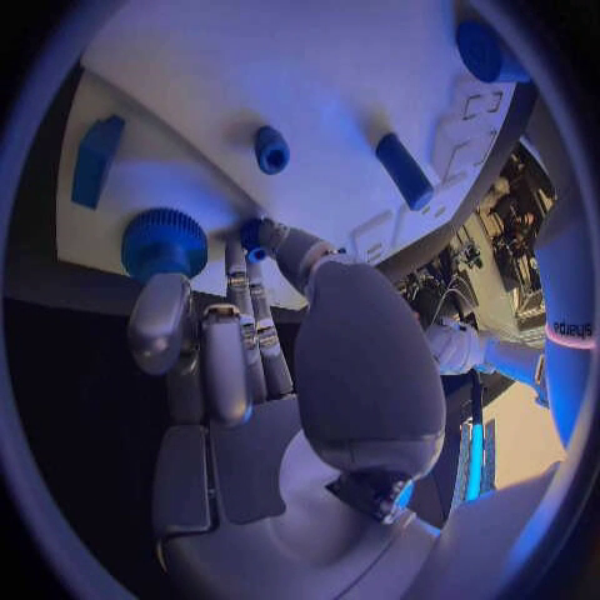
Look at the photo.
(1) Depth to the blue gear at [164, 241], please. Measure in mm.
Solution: 83
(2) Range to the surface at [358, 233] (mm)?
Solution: 175
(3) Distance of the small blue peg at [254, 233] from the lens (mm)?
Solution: 114
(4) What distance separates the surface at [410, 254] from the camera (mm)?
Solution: 350
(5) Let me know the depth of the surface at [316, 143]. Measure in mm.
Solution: 71
